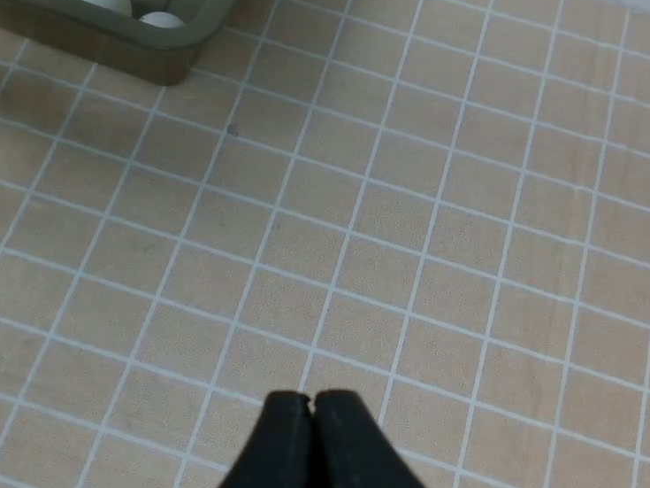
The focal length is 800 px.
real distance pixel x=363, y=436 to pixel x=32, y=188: 42.7 cm
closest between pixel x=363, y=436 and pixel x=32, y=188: pixel x=363, y=436
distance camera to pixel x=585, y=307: 49.6 cm
